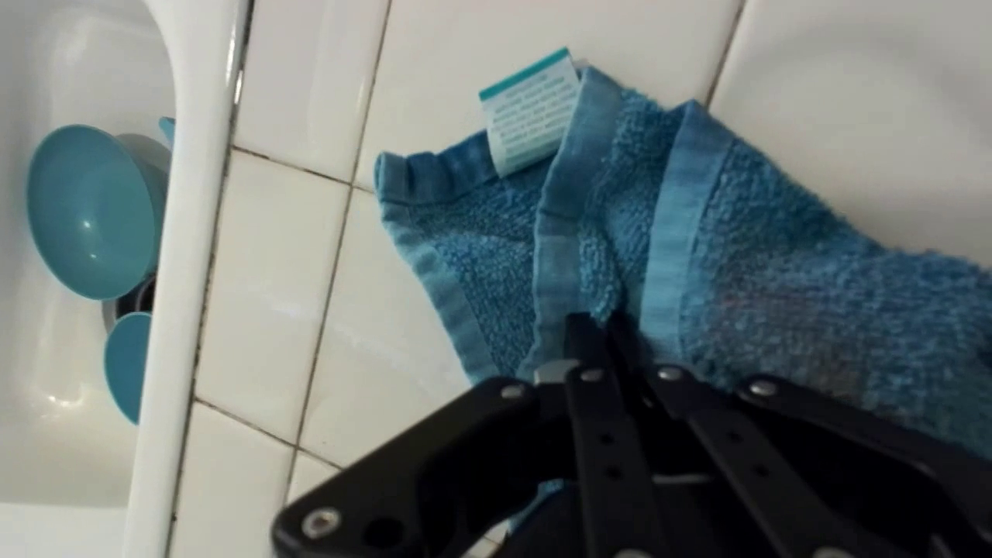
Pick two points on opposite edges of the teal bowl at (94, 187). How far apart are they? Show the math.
Real span ≈ 14.3 cm
Edge pixels: (84, 296), (103, 131)
Span in the image = √((103 − 84)² + (296 − 131)²) = 166 px
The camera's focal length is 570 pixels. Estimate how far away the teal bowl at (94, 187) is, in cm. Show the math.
Distance from the camera = focal length × real span ÷ span in the image = 570 × 14.3 ÷ 166 = 49.1 cm
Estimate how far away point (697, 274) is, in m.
0.151
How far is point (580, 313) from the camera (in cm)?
16.5
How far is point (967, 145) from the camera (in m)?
0.147
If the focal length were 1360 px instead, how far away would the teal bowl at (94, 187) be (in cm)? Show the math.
Distance from the camera = focal length × real span ÷ span in the image = 1360 × 14.3 ÷ 166 = 117.2 cm
